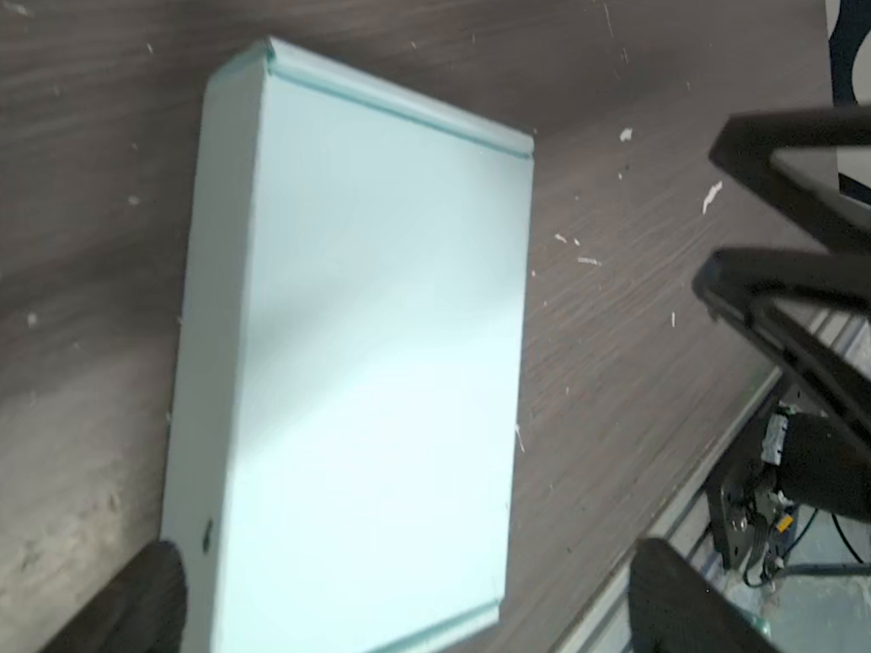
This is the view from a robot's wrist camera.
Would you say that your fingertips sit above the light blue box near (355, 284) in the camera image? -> no
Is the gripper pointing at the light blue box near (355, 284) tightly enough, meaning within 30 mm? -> yes
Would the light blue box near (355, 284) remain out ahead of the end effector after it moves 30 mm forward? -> yes
